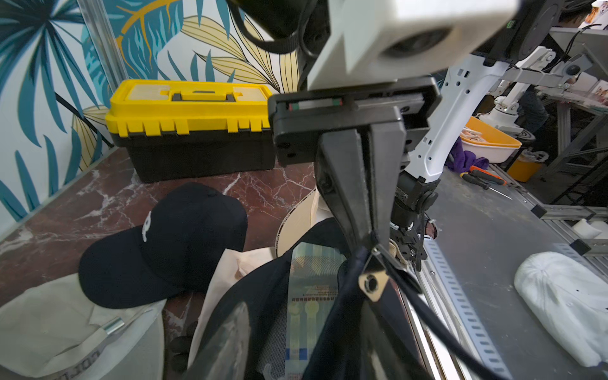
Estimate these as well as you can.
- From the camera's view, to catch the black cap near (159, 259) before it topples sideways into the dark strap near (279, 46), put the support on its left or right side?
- right
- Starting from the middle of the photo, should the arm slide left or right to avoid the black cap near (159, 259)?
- right
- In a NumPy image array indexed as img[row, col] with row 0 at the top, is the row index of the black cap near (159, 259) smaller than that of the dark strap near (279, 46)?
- no
